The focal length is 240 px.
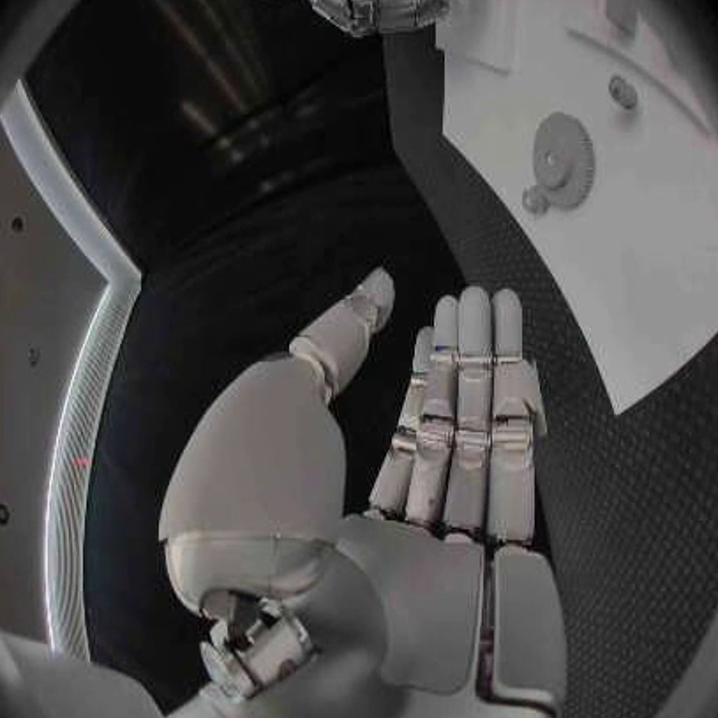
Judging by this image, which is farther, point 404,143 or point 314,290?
point 314,290

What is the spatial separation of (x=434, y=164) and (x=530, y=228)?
10.54 inches

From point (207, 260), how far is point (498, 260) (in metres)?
1.346

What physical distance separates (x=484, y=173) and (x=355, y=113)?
3.205ft

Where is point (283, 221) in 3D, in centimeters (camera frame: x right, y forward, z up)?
(-38.0, 109.9, 56.1)

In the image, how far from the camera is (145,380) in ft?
2.815

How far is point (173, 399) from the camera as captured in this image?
791mm

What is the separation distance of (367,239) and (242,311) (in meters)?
0.575

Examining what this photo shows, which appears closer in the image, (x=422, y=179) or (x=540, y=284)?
(x=540, y=284)

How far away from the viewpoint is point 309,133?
911 millimetres

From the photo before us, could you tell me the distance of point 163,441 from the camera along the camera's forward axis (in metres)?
0.721

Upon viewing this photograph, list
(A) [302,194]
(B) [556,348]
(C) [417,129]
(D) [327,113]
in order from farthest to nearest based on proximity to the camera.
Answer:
(A) [302,194] > (D) [327,113] > (C) [417,129] > (B) [556,348]

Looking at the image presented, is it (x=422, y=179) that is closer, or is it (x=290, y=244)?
(x=422, y=179)

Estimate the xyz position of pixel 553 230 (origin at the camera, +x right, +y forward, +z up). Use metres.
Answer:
(0.170, 0.158, 0.094)

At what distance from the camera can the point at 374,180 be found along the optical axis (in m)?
1.130

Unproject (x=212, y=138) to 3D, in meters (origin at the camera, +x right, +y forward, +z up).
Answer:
(-0.674, 0.810, 0.840)

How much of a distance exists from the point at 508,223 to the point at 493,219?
0.035m

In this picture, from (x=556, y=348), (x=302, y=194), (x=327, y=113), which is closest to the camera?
(x=556, y=348)

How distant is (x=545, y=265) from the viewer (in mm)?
181

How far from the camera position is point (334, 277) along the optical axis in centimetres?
90.1

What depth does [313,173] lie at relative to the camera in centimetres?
109.5

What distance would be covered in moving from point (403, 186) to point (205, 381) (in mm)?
1153

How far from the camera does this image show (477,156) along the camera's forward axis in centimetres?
24.1
